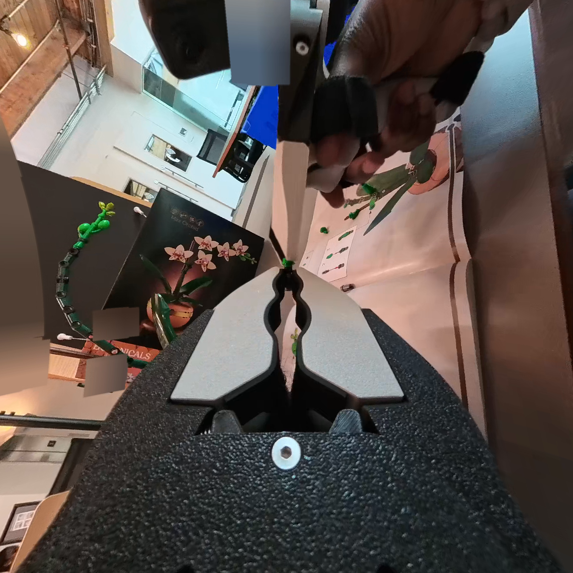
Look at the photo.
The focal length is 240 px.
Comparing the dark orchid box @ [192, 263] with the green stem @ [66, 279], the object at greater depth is the dark orchid box.
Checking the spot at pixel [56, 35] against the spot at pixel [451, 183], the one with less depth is the spot at pixel [451, 183].
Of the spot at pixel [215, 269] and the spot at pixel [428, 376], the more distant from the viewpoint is the spot at pixel [215, 269].
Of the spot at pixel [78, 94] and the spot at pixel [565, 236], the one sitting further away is the spot at pixel [78, 94].
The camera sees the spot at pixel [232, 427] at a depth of 5.7 cm.
